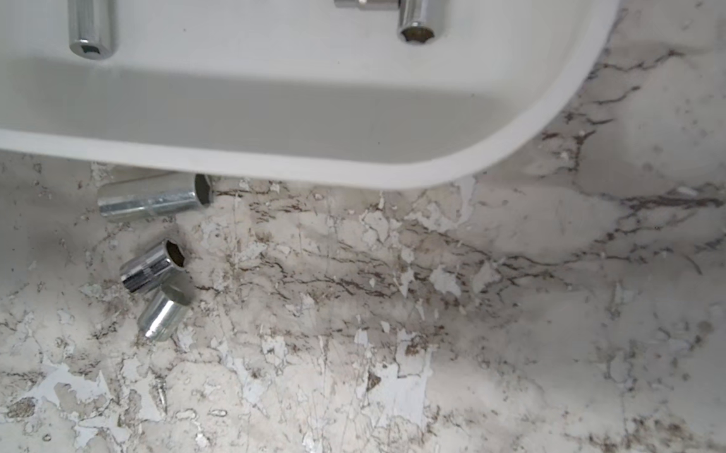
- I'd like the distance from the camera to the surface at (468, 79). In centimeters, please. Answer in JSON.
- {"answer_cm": 17.6}
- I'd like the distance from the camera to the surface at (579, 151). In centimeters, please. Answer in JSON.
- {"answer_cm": 17.3}
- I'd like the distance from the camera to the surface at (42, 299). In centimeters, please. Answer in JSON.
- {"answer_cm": 19.1}
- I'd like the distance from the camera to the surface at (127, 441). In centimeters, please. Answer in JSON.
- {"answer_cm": 18.1}
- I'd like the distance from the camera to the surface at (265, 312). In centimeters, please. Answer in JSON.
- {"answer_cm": 17.9}
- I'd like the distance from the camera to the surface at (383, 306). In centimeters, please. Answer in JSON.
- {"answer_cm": 17.5}
